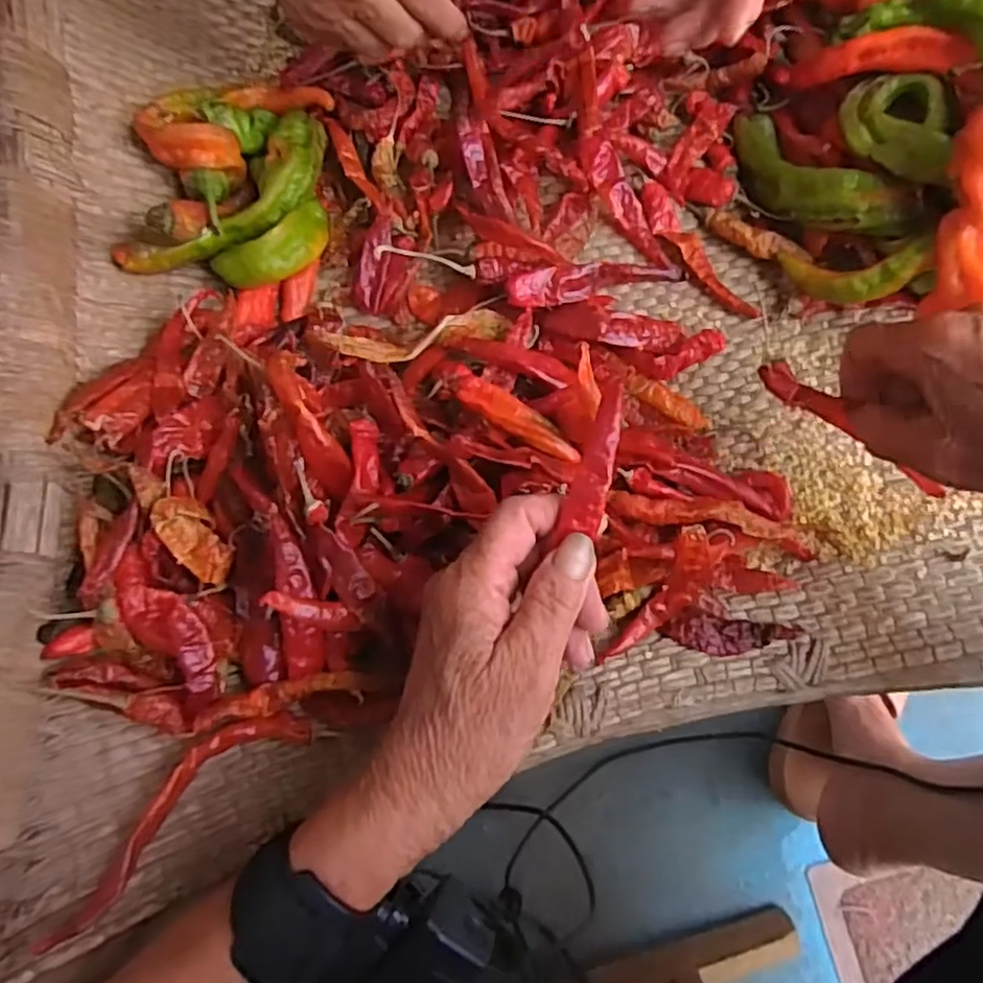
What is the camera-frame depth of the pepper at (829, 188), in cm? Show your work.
Edge pixels: (732, 135), (920, 229)
Physical size parallel to the image plane ≈ 12.2 cm
Apparent size = √((920 − 732)² + (229 − 135)²) = 210 px
Focal length ≈ 710 px
Distance = focal length × physical size / apparent size = 710 × 12.2 / 210 = 41.2 cm
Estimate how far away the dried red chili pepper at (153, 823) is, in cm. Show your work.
Edge pixels: (37, 951), (309, 720)
Physical size parallel to the image plane ≈ 14.6 cm
Apparent size = √((309 − 37)² + (951 − 720)²) = 357 px
Distance = focal length × physical size / apparent size = 710 × 14.6 / 357 = 29.0 cm
